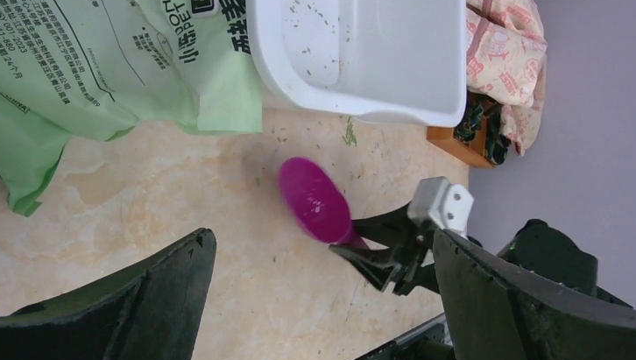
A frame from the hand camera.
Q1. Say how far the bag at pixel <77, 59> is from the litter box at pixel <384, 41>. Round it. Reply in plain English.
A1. My estimate is 15 in.

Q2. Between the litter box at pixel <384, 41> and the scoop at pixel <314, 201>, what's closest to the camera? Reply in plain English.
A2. The scoop is nearer the lens.

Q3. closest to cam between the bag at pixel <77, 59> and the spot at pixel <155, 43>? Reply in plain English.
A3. It looks like the bag at pixel <77, 59> is nearer.

